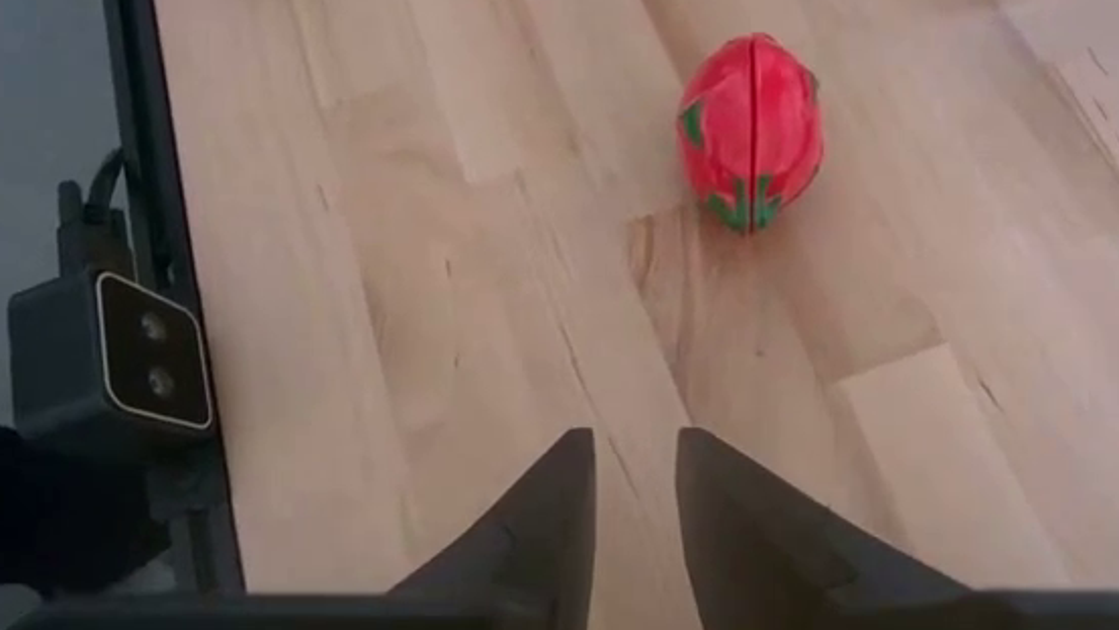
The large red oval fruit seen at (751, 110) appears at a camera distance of 20.1 cm.
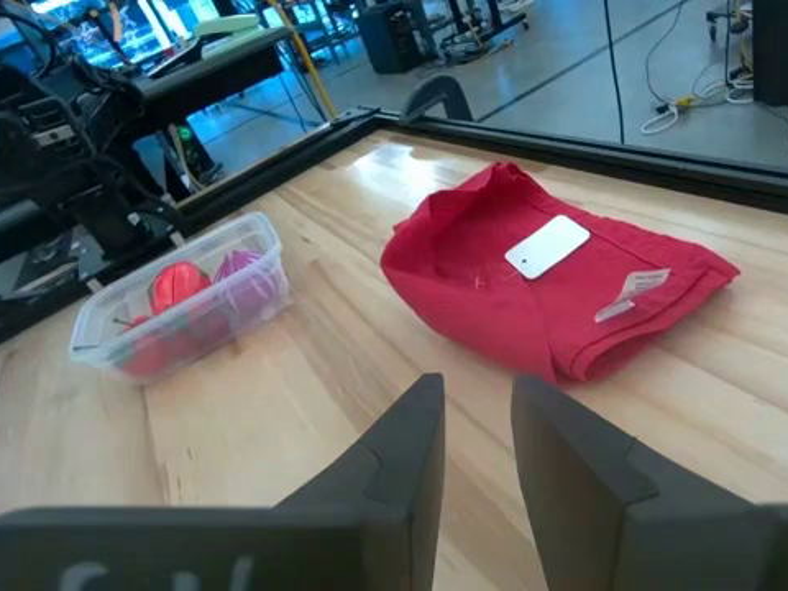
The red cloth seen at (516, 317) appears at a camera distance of 29.1 cm.
